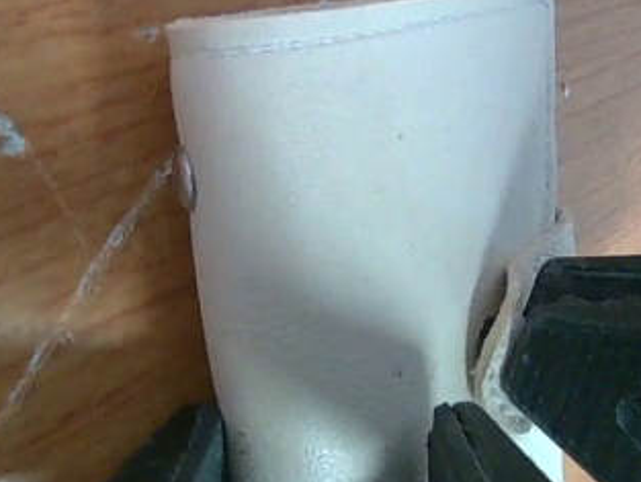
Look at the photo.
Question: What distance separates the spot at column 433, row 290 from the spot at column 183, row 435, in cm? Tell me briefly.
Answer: roughly 3.5 cm

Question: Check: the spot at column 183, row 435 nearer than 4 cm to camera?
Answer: nope

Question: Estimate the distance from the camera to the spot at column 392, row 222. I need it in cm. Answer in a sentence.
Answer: I'd say 9.1 cm.

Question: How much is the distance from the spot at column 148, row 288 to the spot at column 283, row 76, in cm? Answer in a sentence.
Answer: The distance is about 3.0 cm.

